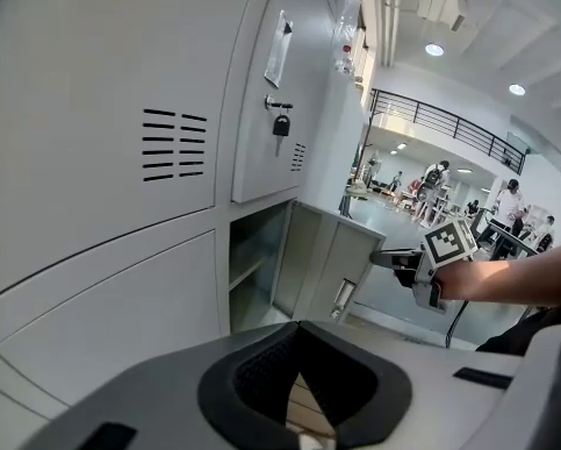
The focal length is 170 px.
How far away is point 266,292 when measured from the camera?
2.207 feet

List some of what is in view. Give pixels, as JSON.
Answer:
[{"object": "door", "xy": [319, 264]}]

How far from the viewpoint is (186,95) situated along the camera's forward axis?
13.2cm

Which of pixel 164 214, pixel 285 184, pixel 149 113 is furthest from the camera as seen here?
pixel 285 184

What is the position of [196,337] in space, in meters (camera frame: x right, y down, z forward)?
(-0.149, 0.193, 0.256)

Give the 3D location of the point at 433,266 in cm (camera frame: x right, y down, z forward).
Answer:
(24.2, 6.3, 21.6)

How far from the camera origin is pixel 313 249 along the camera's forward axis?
0.480 meters

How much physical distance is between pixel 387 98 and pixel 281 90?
632.1cm

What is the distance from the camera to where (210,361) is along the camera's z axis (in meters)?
0.059

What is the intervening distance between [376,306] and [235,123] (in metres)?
1.217

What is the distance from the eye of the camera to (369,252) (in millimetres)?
366

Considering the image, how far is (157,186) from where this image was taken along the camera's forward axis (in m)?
0.143

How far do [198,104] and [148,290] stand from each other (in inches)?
7.69

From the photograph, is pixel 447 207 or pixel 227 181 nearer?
pixel 227 181

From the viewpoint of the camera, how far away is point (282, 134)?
0.215 m

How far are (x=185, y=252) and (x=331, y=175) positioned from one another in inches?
19.50

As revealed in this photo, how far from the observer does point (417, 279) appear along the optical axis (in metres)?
0.244

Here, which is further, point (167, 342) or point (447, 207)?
point (447, 207)
